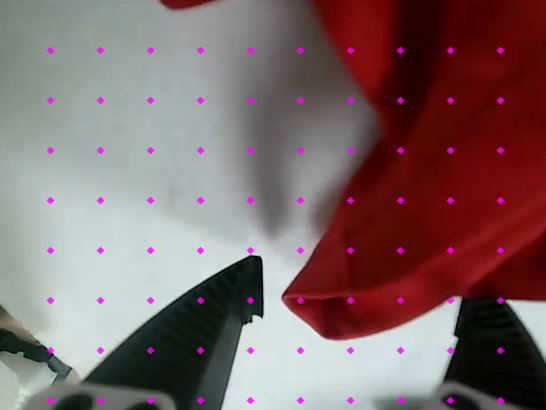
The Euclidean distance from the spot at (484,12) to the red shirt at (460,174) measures 33 mm.
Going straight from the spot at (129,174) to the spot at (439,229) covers 91 mm.
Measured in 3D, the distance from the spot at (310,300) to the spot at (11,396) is 151 mm.
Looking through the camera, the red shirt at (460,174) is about 93 mm away.
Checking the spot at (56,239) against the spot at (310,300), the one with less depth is the spot at (310,300).
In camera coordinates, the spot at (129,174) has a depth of 130 mm.
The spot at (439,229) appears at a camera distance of 99 mm.
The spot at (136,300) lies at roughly 162 mm from the camera.
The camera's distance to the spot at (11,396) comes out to 184 mm.
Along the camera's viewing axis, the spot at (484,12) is 79 mm out.
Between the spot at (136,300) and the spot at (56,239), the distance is 37 mm.
